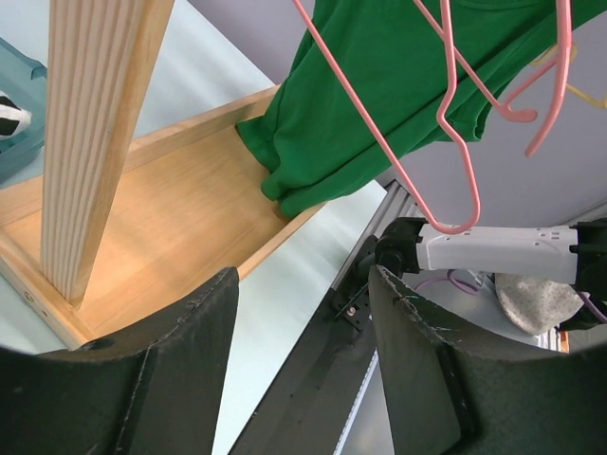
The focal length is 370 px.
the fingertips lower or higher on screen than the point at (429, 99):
lower
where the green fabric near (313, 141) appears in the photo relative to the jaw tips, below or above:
above
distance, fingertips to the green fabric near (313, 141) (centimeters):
42
